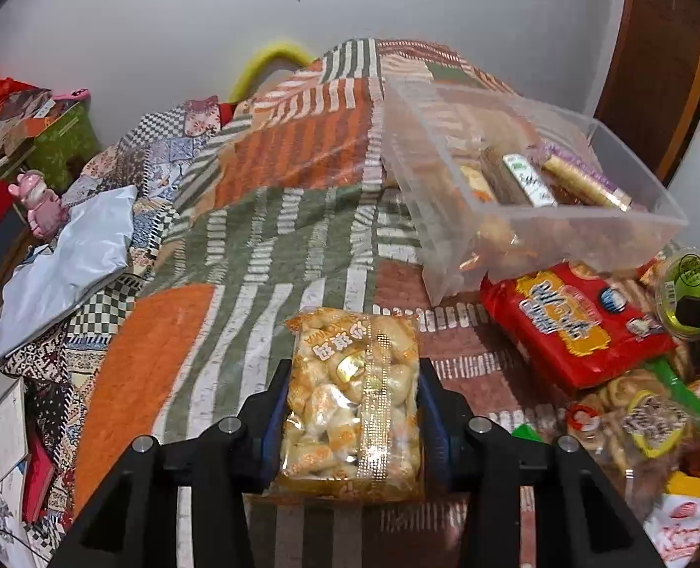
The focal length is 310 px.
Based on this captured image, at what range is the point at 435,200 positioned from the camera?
0.154 m

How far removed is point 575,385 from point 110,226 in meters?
0.673

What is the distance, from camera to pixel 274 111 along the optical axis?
0.433 meters

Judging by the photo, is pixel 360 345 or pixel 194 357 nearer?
pixel 360 345

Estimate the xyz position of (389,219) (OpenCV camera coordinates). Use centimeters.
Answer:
(3.0, -4.9, 22.7)

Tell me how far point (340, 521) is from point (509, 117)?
33.8 cm

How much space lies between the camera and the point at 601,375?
97mm

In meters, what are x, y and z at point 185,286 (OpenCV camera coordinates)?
(-0.117, 0.001, 0.196)

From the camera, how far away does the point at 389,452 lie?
8.4 centimetres

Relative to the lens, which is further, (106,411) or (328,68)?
(328,68)

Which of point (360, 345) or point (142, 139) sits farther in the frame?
point (142, 139)

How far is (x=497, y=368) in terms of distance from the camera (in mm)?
141

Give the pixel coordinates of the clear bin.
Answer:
(529,237)

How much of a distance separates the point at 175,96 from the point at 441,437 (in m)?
1.613

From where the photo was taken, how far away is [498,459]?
0.060 metres

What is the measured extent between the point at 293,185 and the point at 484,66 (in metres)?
1.685

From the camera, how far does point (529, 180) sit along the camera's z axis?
19.0 centimetres

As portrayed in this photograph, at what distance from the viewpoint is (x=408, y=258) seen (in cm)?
19.2

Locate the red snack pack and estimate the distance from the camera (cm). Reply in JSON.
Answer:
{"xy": [575, 326], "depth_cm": 12.0}
